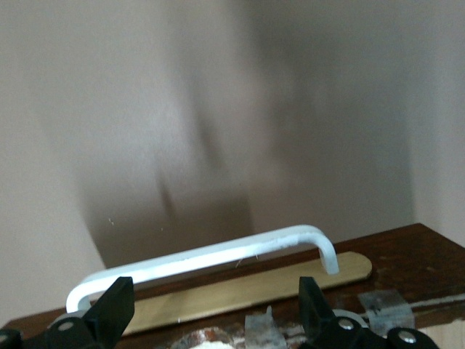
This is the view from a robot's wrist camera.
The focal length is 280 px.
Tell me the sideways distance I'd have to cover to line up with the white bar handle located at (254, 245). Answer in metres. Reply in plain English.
The TCP must translate sideways to align with the white bar handle located at (254, 245), by 0.022 meters to the right.
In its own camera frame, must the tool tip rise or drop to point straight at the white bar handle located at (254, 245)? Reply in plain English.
In the camera picture, the jaws need to travel toward the white bar handle located at (254, 245) by going up.
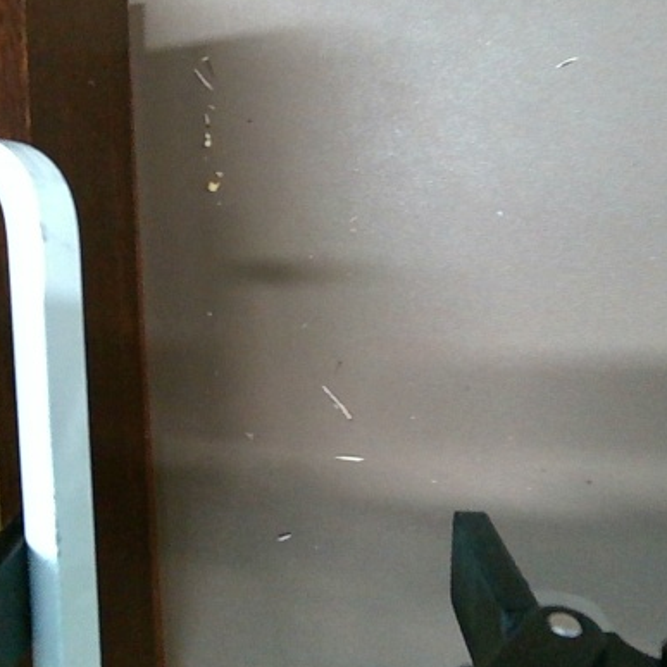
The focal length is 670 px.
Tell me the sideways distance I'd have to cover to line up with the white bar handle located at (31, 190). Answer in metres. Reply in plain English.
The TCP must translate sideways to align with the white bar handle located at (31, 190), by 0.040 meters to the left.
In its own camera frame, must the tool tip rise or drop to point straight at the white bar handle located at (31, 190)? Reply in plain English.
In the camera picture, the jaws need to travel toward the white bar handle located at (31, 190) by going up.
